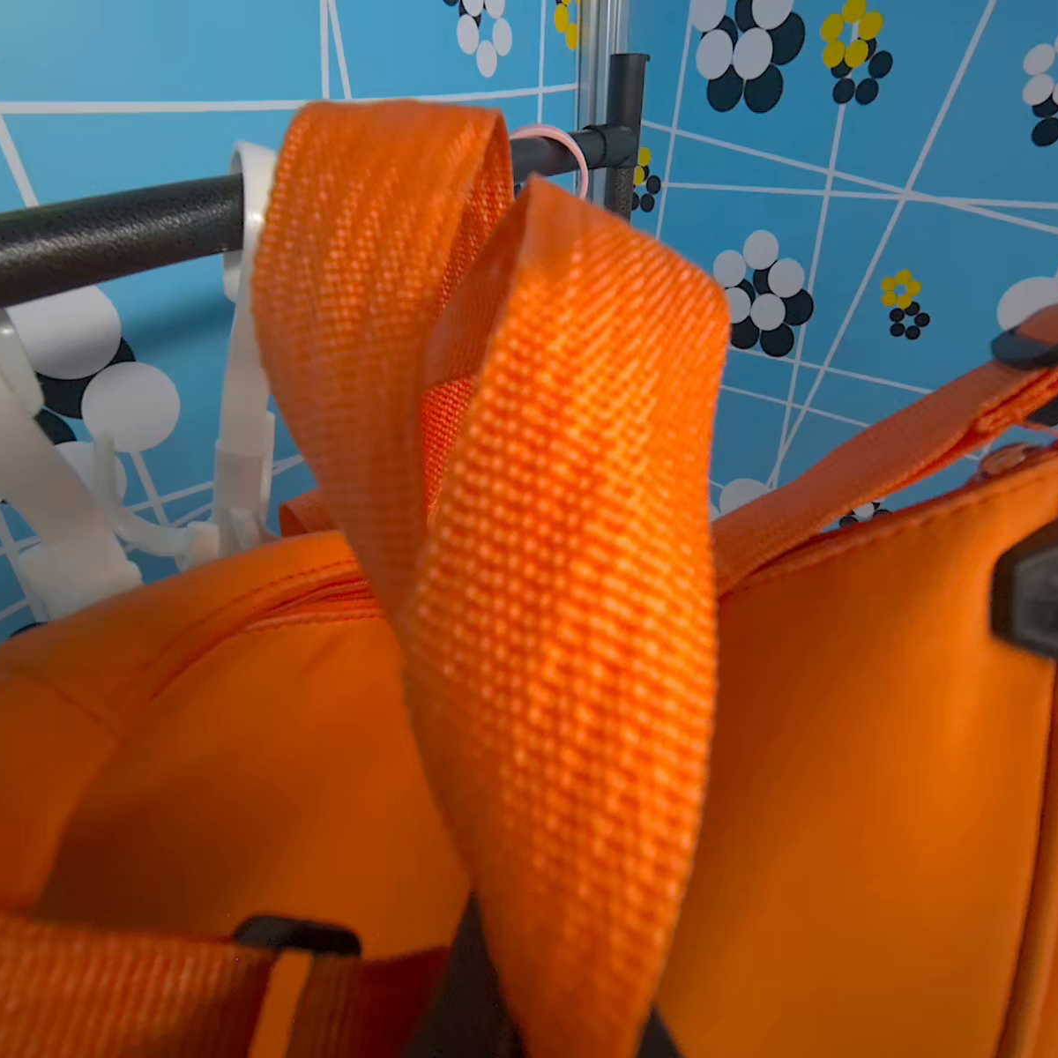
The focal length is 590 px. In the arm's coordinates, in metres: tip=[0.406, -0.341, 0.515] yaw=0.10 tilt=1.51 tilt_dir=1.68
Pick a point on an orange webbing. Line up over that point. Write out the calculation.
Orange webbing: at (607, 438)
Where the gripper would land: (527, 832)
Offset right in the image ≈ 0.008 m
Offset up in the image ≈ -0.006 m, after correcting for the viewing angle (in raw pixels, the point is above the landing spot)
Image right, in the arm's axes = (cos(yaw), sin(yaw)) = (cos(0.10), sin(0.10)) = (0.995, 0.100)
Image up, in the arm's axes = (-sin(yaw), cos(yaw)) = (-0.100, 0.995)
Move = offset right * image right + offset up * image up = 0.008 * (0.995, 0.100) + (-0.006) * (-0.100, 0.995) = (0.009, -0.005) m
New position = tip + move = (0.406, -0.341) + (0.009, -0.005) = (0.415, -0.346) m
Length of the move = sqrt(0.009^2 + (-0.005)^2) = 0.010 m
Lined up to begin with (within 0.02 m)? 0.010 < 0.02, so yes
